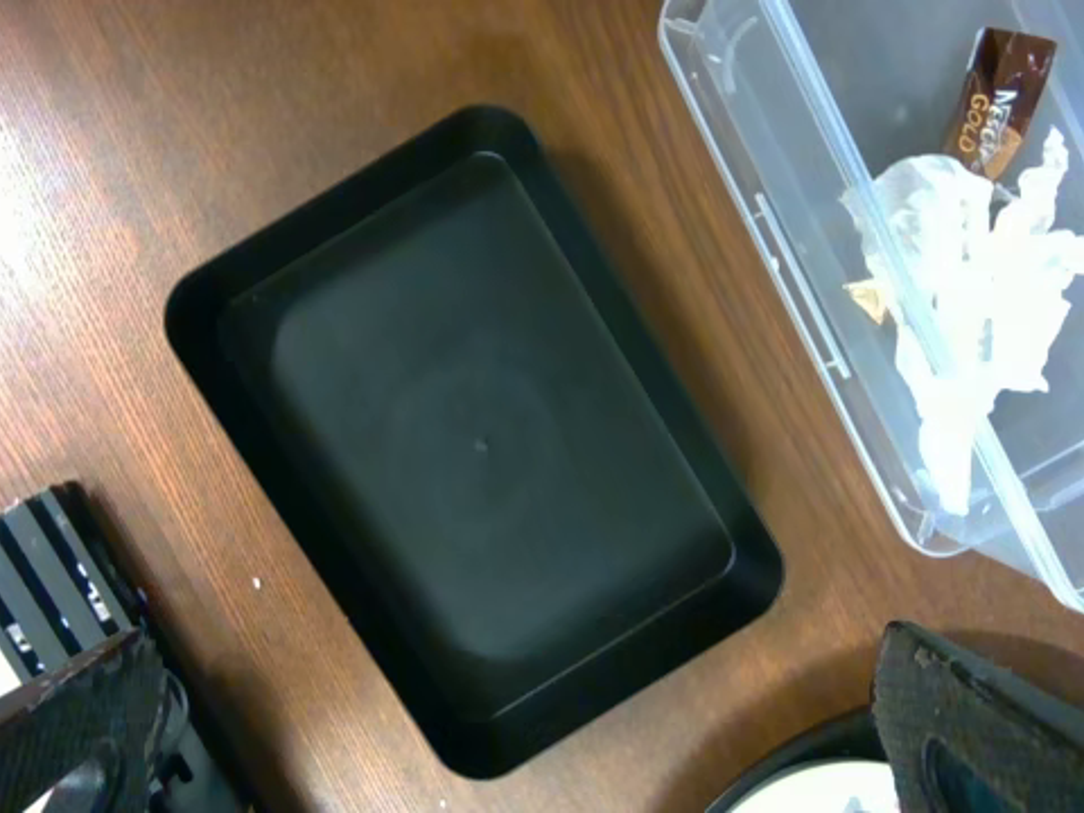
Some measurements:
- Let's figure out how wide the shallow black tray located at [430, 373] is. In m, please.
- 0.195m.
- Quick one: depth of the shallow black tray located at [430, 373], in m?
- 0.366m.
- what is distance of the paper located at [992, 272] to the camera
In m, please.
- 0.339m.
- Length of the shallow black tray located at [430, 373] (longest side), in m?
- 0.279m.
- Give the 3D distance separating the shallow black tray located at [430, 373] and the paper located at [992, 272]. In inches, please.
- 10.7in.
